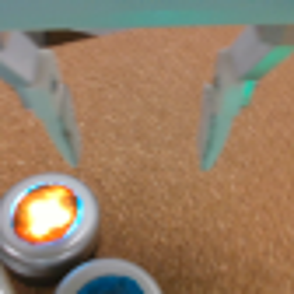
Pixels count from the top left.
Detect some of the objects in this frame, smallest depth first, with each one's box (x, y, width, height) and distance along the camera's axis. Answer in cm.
1. white round jar: [56, 259, 105, 35]; 21.0 cm
2. white round jar: [0, 172, 98, 108]; 21.8 cm

